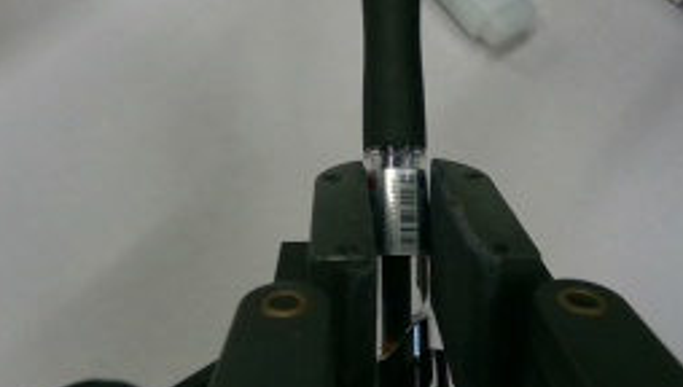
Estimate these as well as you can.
Question: Compute the depth of the surface at (286, 194) in camera coordinates.
1) 315 mm
2) 178 mm
3) 101 mm
Answer: 2

Question: How much distance separates the camera from the pen at (393, 100)?
1) 49 mm
2) 90 mm
Answer: 2

Question: What's the straight distance from the pen at (393, 100) over to the surface at (399, 176)?
Answer: 12 mm.

Question: What is the distance between the surface at (192, 95) and the surface at (286, 194), measured point to point?
1) 23 mm
2) 47 mm
3) 199 mm
4) 96 mm
Answer: 2

Question: For my depth test, please say which of the surface at (399, 176) and the surface at (192, 95) is the farther object.
1) the surface at (192, 95)
2) the surface at (399, 176)
Answer: 1

Question: Please identify which of the surface at (318, 272) and the surface at (678, 108) is nearest the camera.
1) the surface at (318, 272)
2) the surface at (678, 108)
Answer: 1

